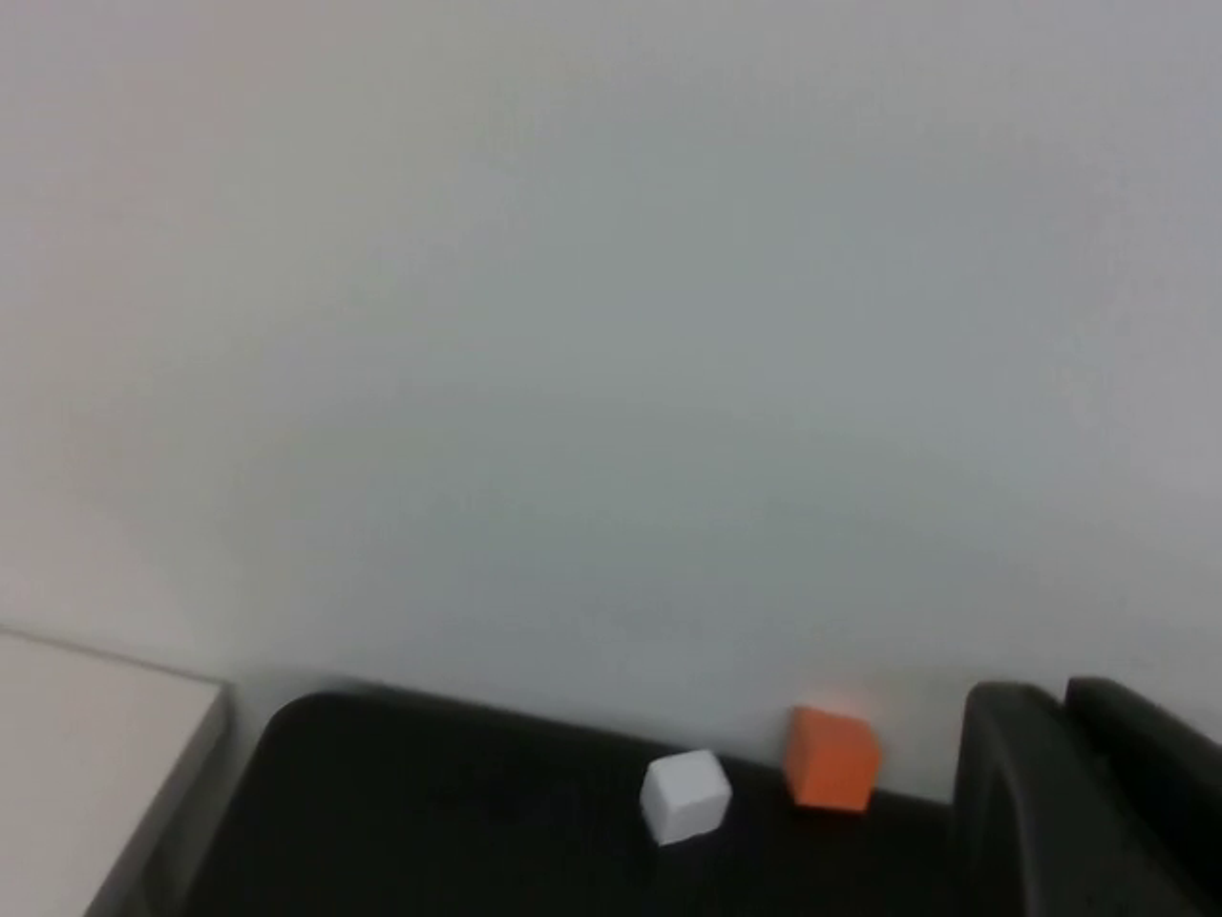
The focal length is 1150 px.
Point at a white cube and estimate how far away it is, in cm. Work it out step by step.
Location: (686, 795)
Endpoints: (643, 808), (729, 782)
Span in pixels = √((729 - 643)² + (808 - 782)²) = 90 px
Physical span ≈ 4.8 cm
Depth = focal length × physical span / span in pixels = 1150 × 4.8 / 90 = 61.3 cm
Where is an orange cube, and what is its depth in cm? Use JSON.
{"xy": [831, 759], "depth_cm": 60.0}
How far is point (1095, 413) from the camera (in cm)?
47.5
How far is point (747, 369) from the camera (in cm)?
49.2
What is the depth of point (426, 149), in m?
0.459
